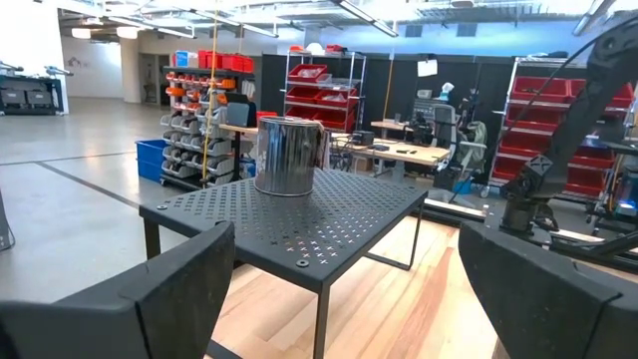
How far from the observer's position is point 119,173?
3621 mm

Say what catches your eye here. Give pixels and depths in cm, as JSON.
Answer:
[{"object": "silver tin", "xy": [286, 155], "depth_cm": 38.7}]

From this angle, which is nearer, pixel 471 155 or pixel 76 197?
pixel 76 197

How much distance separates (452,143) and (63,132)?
5.834m

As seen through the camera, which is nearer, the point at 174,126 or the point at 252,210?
the point at 252,210

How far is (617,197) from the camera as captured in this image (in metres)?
3.345

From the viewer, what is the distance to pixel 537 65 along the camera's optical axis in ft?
12.228

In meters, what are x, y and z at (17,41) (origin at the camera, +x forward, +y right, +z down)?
(4.848, -4.604, -2.138)

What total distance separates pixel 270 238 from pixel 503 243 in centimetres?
22.3

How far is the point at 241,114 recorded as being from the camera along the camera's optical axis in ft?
8.899

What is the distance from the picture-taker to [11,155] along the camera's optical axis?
12.605ft

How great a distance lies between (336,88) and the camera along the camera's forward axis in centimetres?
450.0

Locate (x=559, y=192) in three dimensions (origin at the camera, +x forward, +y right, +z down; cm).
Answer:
(63.3, 47.2, 2.0)

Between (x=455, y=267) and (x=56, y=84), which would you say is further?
(x=56, y=84)

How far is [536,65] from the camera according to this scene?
372.7cm

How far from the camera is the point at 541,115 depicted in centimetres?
381.5

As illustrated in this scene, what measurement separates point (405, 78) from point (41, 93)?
5.948 metres

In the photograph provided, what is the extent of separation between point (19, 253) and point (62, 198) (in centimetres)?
99.0
